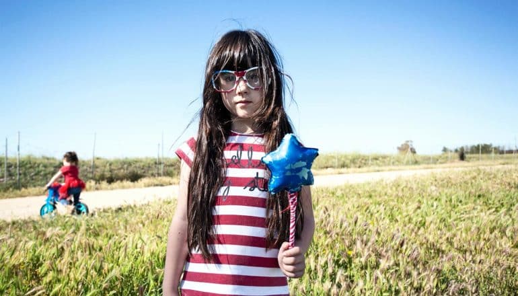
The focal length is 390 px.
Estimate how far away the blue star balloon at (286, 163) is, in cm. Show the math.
Opposite edges: (290, 133), (289, 192)
Physical size ≈ 22.9 cm
Size in the image = √((290 - 289)² + (192 - 133)²) = 59 px
Depth = focal length · physical size / size in the image = 390 · 22.9 / 59 = 151.4 cm
